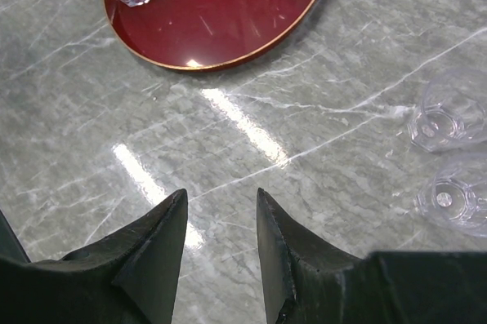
After a horizontal flip of this photo, the short tumbler located at x=451, y=200 would be on which side of the gripper: right or left? left
I want a half-size crop that excludes the short tumbler located at x=451, y=200. Which half do I discard, left or right? right
